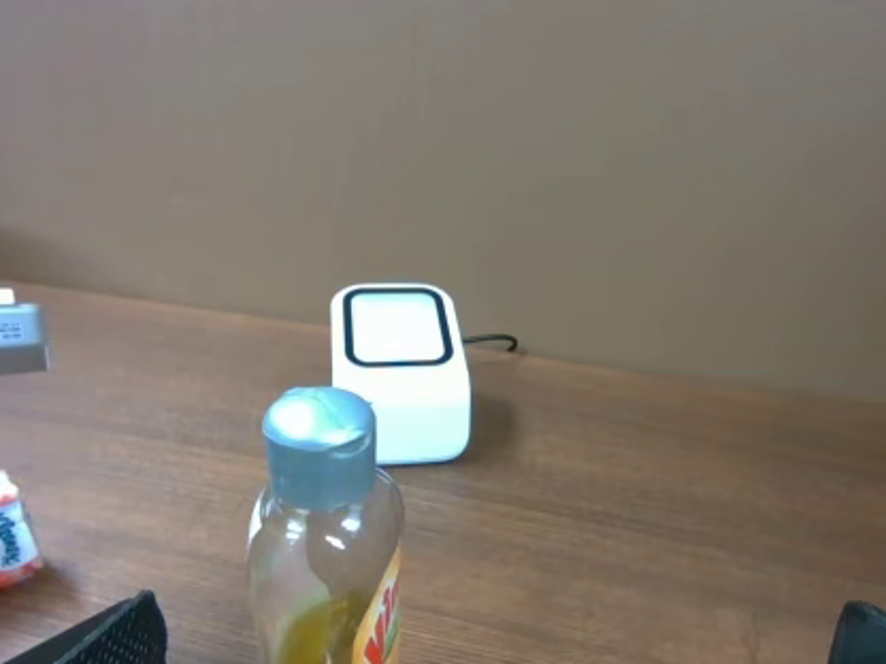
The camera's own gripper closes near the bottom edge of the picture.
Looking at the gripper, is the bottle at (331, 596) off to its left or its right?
left
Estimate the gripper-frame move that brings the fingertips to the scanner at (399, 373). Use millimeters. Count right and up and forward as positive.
[-67, -112, 342]
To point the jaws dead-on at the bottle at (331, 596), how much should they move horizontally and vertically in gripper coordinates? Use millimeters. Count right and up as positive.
[-48, -66]
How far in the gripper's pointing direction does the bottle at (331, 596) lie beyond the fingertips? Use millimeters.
81
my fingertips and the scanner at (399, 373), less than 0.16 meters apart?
no
